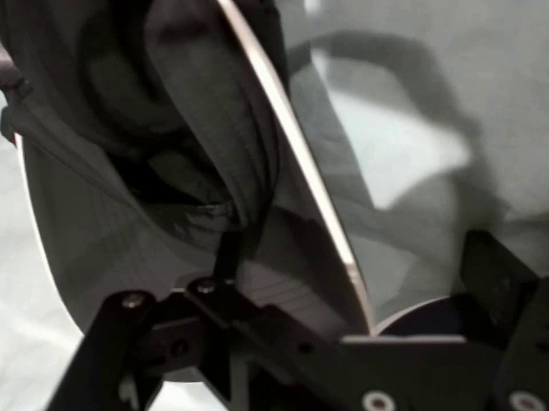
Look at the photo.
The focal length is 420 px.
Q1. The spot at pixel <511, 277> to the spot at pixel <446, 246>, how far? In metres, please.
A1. about 0.028m

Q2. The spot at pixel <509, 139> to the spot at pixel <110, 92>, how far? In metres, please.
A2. about 0.139m

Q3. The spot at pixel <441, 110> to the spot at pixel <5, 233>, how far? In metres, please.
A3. about 0.234m

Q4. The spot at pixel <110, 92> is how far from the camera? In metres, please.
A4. about 0.151m

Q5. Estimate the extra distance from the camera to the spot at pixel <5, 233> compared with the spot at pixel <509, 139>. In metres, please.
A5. about 0.098m

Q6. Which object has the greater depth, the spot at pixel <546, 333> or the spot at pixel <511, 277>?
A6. the spot at pixel <511, 277>

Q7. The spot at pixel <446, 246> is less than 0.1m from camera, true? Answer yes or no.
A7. no

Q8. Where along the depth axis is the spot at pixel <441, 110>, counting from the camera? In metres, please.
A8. about 0.146m

